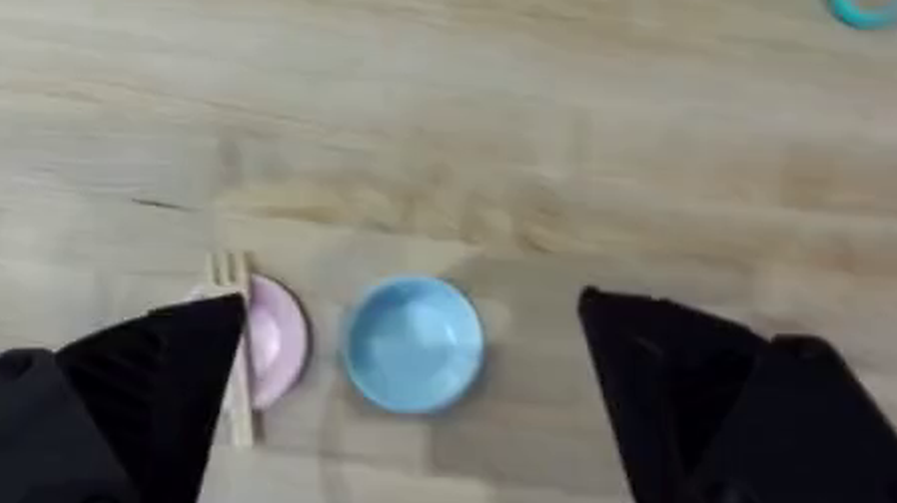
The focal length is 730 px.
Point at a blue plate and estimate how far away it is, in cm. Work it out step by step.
Pixel: (416, 332)
Edges: (344, 345), (484, 345)
Size in the image = 484 - 344 = 140 px
True size ≈ 7.9 cm
Distance from the camera = focal length × true size / size in the image = 730 × 7.9 / 140 = 41.2 cm
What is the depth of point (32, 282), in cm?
43.6
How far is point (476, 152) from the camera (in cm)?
43.3
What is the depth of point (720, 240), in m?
0.42
